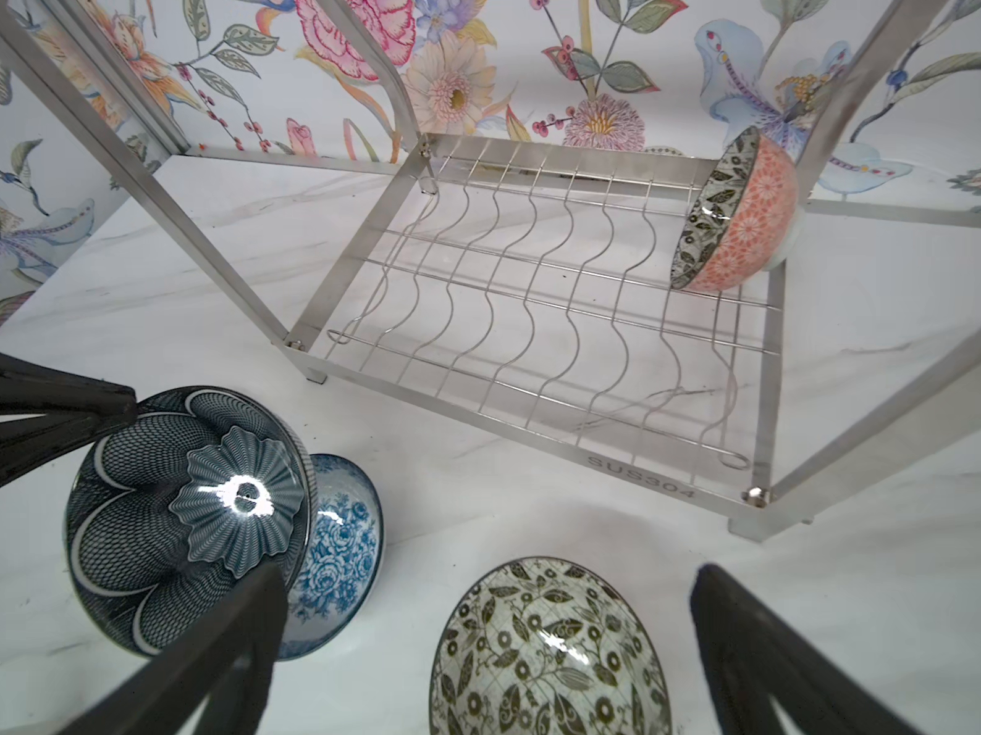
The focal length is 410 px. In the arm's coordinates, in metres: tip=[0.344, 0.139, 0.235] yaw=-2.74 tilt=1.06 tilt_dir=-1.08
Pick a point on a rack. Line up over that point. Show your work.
Rack: pixel (494, 304)
Where the gripper would land: (533, 622)
Offset right in the picture ≈ -0.021 m
Offset up in the picture ≈ 0.257 m
Picture right, in the arm's axes = (cos(yaw), sin(yaw)) = (cos(-2.74), sin(-2.74)) = (-0.920, -0.391)
Picture up, in the arm's axes = (-sin(yaw), cos(yaw)) = (0.391, -0.920)
Move = offset right × picture right + offset up × picture up = -0.021 × (-0.920, -0.391) + 0.257 × (0.391, -0.920) = (0.120, -0.228) m
Target = tip + move = (0.344, 0.139) + (0.120, -0.228) = (0.464, -0.089) m
Distance to move = √(0.120² + (-0.228)²) = 0.258 m
Already lined up (within 0.02 m)? 0.258 ≥ 0.02, so no
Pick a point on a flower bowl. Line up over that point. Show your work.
Flower bowl: pixel (745, 207)
Where the gripper would land: (533, 622)
Offset right in the picture ≈ 0.157 m
Offset up in the picture ≈ 0.206 m
Picture right, in the arm's axes = (cos(yaw), sin(yaw)) = (cos(-2.74), sin(-2.74)) = (-0.920, -0.391)
Picture up, in the arm's axes = (-sin(yaw), cos(yaw)) = (0.391, -0.920)
Move = offset right × picture right + offset up × picture up = 0.157 × (-0.920, -0.391) + 0.206 × (0.391, -0.920) = (-0.064, -0.251) m
Target = tip + move = (0.344, 0.139) + (-0.064, -0.251) = (0.280, -0.112) m
Distance to move = √((-0.064)² + (-0.251)²) = 0.259 m
Already lined up (within 0.02 m)? 0.259 ≥ 0.02, so no
